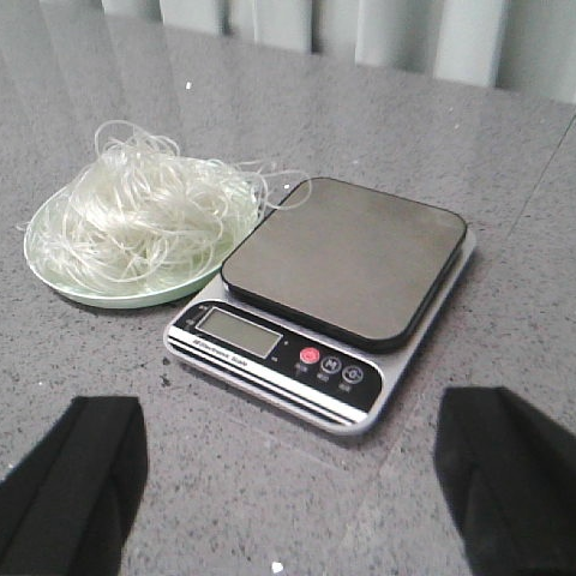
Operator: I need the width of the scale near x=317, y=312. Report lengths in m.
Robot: 0.141 meters
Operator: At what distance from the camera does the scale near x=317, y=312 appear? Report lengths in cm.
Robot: 36.7 centimeters
